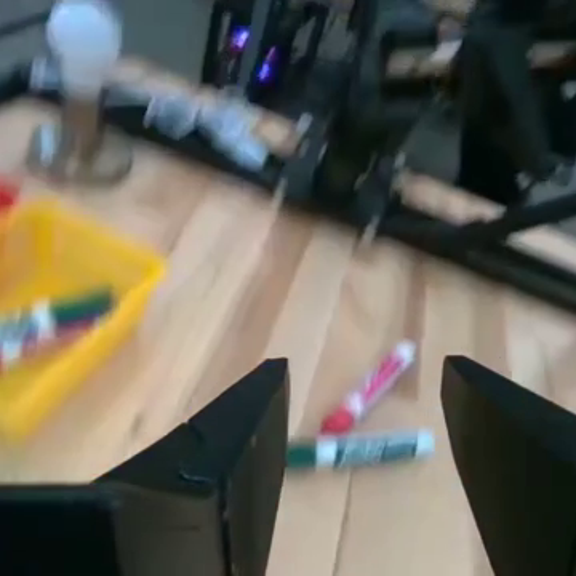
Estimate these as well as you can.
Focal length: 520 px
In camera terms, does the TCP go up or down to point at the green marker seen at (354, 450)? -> down
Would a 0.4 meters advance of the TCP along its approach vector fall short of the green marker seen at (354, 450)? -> no
